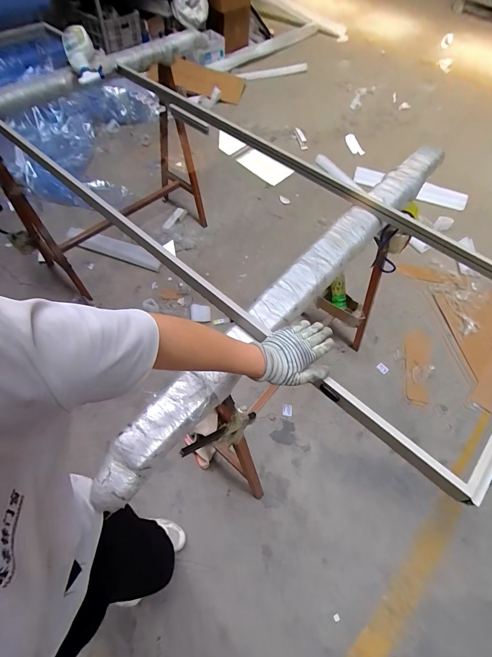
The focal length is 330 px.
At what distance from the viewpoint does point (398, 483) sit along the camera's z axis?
130.5 cm

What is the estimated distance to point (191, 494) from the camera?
1255 millimetres

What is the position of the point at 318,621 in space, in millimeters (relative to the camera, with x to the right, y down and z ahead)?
(234, 949, 1071)

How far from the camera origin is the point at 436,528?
3.955 feet

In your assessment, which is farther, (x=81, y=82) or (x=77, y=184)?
(x=81, y=82)

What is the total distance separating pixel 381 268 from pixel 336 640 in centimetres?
122.9

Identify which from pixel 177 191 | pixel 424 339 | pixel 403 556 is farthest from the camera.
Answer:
pixel 177 191

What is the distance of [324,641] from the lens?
1045 millimetres

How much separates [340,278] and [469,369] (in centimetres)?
79.9

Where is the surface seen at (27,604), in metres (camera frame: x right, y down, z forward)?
(-0.184, 0.232, 0.278)

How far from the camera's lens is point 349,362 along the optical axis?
5.247 feet

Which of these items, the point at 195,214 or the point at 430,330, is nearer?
the point at 430,330

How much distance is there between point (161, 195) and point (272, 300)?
1594 millimetres

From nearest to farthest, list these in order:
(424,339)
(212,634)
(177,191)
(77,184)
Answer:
(77,184)
(212,634)
(424,339)
(177,191)

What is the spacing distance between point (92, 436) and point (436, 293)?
1.869 meters

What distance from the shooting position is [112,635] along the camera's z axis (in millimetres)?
1039

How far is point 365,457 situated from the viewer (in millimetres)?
1364

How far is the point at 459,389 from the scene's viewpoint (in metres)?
1.514

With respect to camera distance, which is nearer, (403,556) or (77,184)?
(77,184)

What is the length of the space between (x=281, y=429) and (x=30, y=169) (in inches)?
85.17

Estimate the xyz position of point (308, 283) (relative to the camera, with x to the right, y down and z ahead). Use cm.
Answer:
(13.3, -9.4, 70.0)

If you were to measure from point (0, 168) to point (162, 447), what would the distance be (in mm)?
1219

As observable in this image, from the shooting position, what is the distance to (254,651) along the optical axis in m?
1.038
